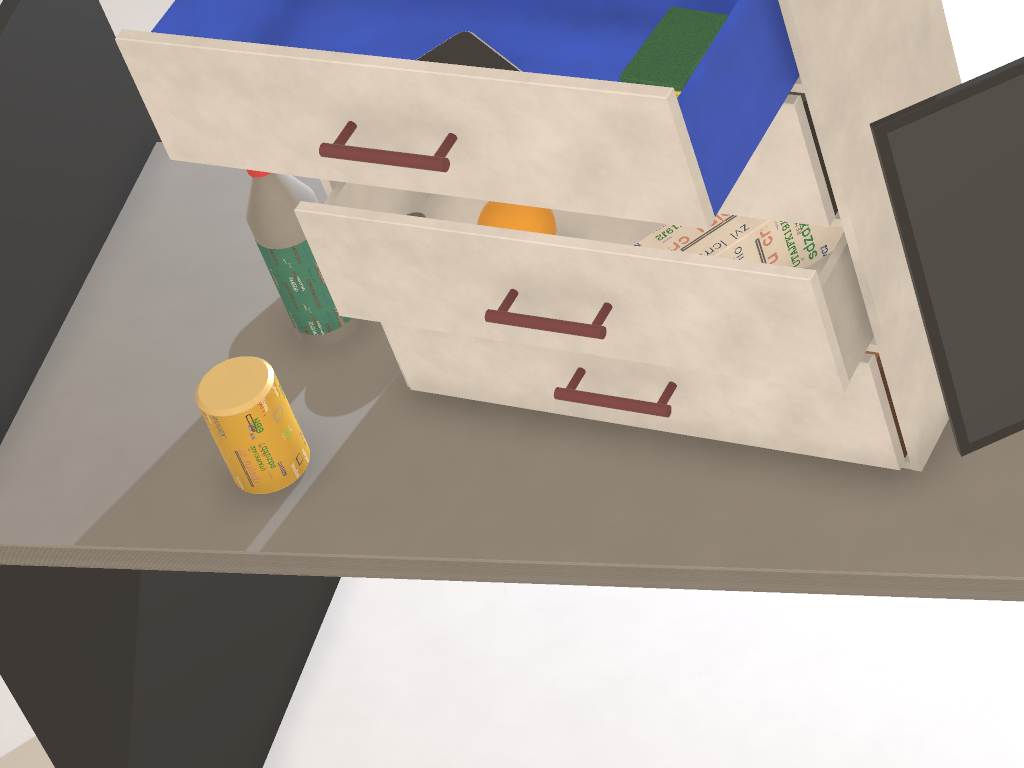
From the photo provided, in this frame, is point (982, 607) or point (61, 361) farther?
point (982, 607)

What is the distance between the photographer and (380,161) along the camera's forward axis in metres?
2.480

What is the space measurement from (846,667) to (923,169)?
1.132 meters

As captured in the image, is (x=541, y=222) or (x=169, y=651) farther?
(x=169, y=651)

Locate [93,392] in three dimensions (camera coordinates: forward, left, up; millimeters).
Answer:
(3167, 399, -8)

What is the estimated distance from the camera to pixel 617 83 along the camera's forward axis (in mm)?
2364

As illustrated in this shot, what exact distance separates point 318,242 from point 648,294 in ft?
1.050

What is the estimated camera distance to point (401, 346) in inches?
117.50

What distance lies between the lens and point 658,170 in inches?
94.44

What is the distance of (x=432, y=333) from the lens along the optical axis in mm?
2948

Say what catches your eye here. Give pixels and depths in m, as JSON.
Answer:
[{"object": "bottle", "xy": [293, 258], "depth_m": 3.046}]

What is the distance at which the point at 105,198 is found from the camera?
131.04 inches

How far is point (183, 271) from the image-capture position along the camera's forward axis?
10.695ft

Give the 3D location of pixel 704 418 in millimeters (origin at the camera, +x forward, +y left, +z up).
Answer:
(2857, -165, -30)

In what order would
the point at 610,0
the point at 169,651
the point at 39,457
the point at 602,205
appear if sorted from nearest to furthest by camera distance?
the point at 602,205 < the point at 610,0 < the point at 39,457 < the point at 169,651

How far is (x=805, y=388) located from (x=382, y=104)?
48.7cm

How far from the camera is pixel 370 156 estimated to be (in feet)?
8.148

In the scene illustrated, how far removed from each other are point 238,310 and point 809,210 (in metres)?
0.779
